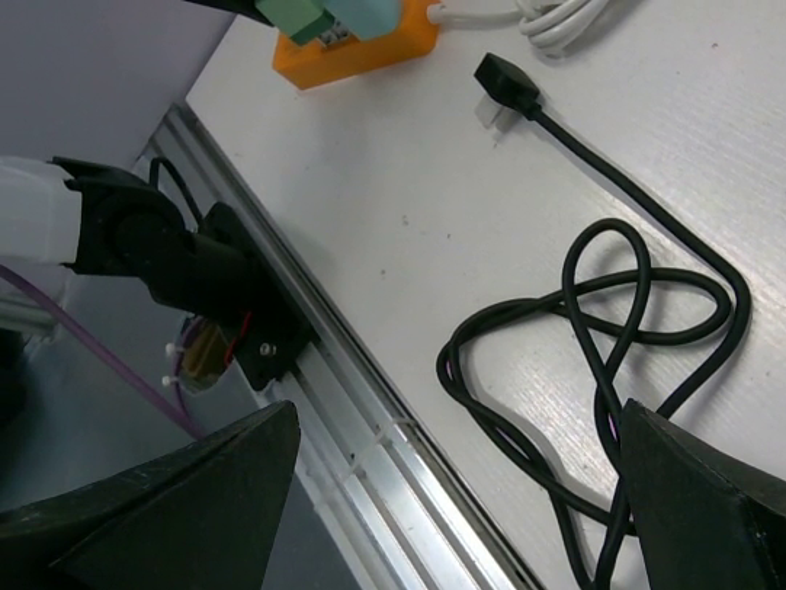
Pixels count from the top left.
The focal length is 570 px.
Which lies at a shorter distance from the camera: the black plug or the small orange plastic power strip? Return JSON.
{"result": "black plug"}
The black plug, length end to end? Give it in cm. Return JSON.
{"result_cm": 4.5}
